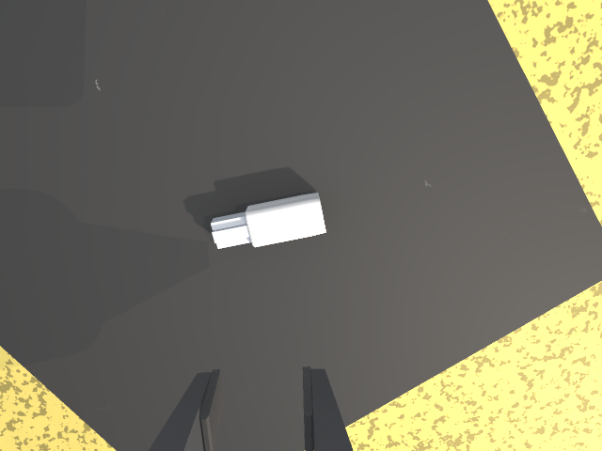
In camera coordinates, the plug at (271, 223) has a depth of 17 cm.
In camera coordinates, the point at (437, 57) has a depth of 17 cm.
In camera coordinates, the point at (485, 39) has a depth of 17 cm.
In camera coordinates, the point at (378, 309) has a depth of 20 cm.
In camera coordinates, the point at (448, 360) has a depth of 21 cm.
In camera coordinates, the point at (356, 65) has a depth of 17 cm.
